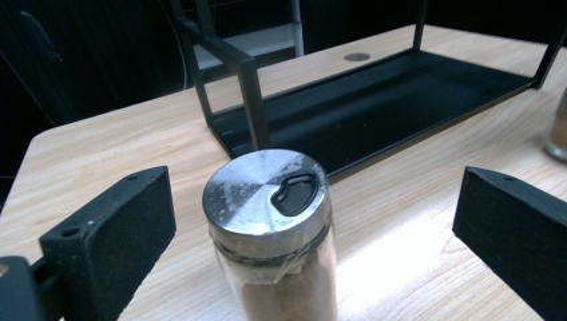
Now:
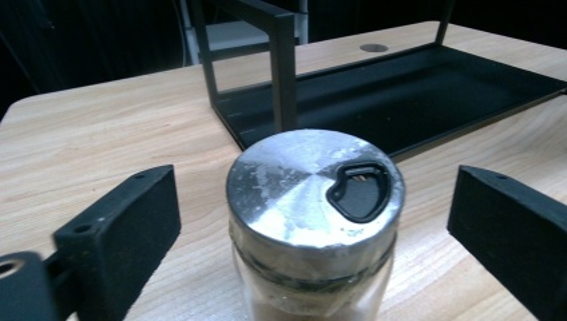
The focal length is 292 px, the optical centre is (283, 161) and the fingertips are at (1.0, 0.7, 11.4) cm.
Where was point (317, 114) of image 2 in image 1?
[301, 126]
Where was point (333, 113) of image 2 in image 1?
[315, 123]
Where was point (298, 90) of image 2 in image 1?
[273, 110]
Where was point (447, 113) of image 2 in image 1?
[418, 115]
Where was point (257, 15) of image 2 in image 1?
[228, 58]
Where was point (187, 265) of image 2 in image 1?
[190, 266]
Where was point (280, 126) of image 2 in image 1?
[256, 144]
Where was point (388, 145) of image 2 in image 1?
[364, 149]
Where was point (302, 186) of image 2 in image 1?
[255, 194]
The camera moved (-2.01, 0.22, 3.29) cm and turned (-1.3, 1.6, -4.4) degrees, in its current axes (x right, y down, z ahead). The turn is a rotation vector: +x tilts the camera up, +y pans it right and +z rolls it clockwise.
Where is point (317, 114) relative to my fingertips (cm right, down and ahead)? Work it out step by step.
Same point in image 1: (301, 126)
Lens distortion: small
With the camera's turn undone = (301, 126) rotated by (1.3, -1.6, 4.4) degrees = (296, 120)
Shift in x = 296 - 317 = -21 px
Pixels from centre = 296 - 283 = 13 px
Depth = (focal length × move right - pixels from centre × move ahead) / shift = (292 × (-2.01) - 13 × 3.29) / (-21) = (-586.92 - 42.77) / (-21) = -629.69 / (-21) = 30.0 cm
Right of the camera = (x - centre x) × depth / focal length = (317 - 283) × 30.0 / 292 = 3.5 cm
Down from the camera = (y - centre y) × depth / focal length = (114 - 161) × 30.0 / 292 = -4.8 cm
Offset = (right, down, depth) - fingertips = (3.5, -4.8, 30.0) - (1.0, 0.7, 11.4) = (2.5, -5.5, 18.6) cm
Would the fingertips close on that exact spot? no
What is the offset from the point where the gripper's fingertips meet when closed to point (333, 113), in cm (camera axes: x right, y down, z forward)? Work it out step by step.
Same point in image 1: (315, 123)
Lens distortion: small
With the camera's turn undone = (315, 123) rotated by (1.3, -1.6, 4.4) degrees = (310, 119)
Shift in x = 310 - 333 = -23 px
Pixels from centre = 310 - 283 = 27 px
Depth = (focal length × move right - pixels from centre × move ahead) / shift = (292 × (-2.01) - 27 × 3.29) / (-23) = (-586.92 - 88.83) / (-23) = -675.75 / (-23) = 29.4 cm
Right of the camera = (x - centre x) × depth / focal length = (333 - 283) × 29.4 / 292 = 5.0 cm
Down from the camera = (y - centre y) × depth / focal length = (113 - 161) × 29.4 / 292 = -4.8 cm
Offset = (right, down, depth) - fingertips = (5.0, -4.8, 29.4) - (1.0, 0.7, 11.4) = (4.0, -5.5, 18.0) cm
Would the fingertips close on that exact spot? no
